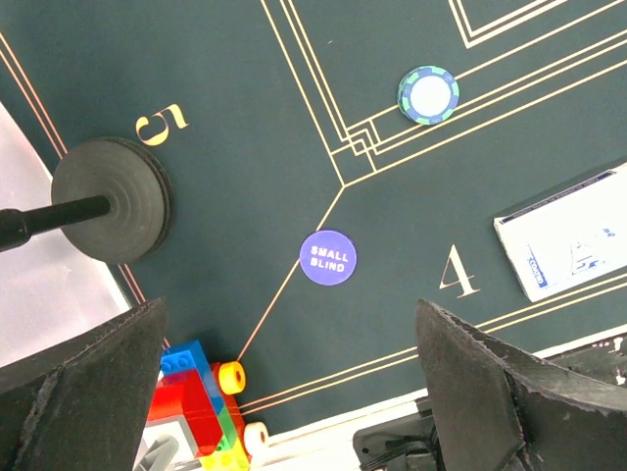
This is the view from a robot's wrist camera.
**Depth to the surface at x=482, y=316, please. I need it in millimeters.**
About 346 mm.

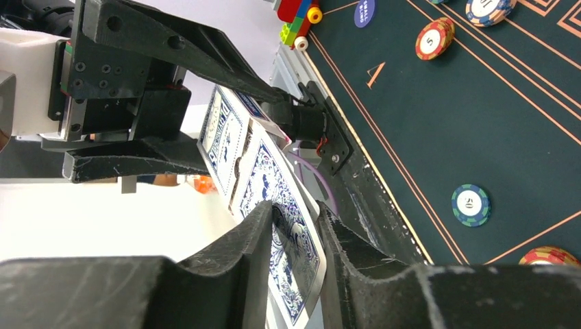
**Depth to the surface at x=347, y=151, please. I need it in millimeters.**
About 495 mm.

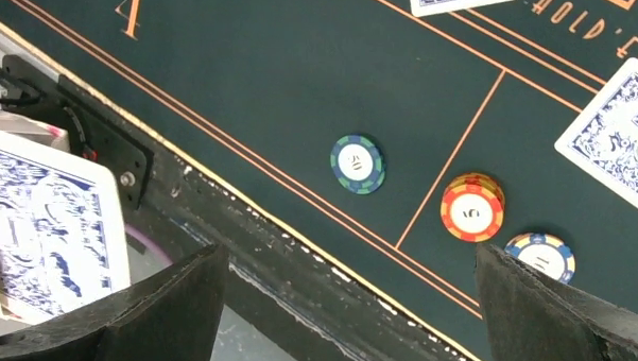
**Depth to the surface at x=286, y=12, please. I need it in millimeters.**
About 332 mm.

